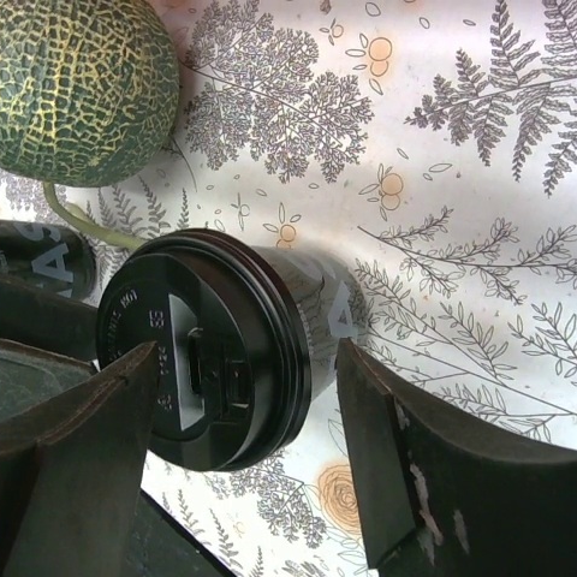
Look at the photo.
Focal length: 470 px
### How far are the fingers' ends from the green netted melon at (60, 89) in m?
0.144

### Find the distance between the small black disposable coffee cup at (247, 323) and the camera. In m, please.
0.148

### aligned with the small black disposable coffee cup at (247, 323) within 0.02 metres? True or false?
True

